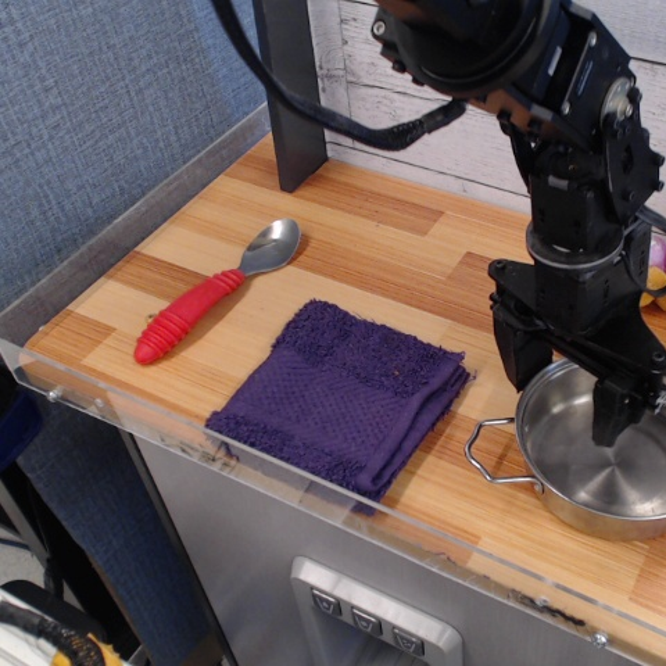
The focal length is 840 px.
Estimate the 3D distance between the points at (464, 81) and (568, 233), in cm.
10.8
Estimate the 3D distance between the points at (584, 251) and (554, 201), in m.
0.024
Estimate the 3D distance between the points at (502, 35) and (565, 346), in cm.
19.3
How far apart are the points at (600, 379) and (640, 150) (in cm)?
10.6
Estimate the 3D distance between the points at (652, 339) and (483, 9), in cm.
18.6
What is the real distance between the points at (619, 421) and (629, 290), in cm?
5.8
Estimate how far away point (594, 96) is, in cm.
27.9
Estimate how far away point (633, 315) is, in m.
0.372
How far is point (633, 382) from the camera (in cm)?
36.3
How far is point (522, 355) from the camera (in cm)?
42.0
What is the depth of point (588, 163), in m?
0.321
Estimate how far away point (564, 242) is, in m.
0.337
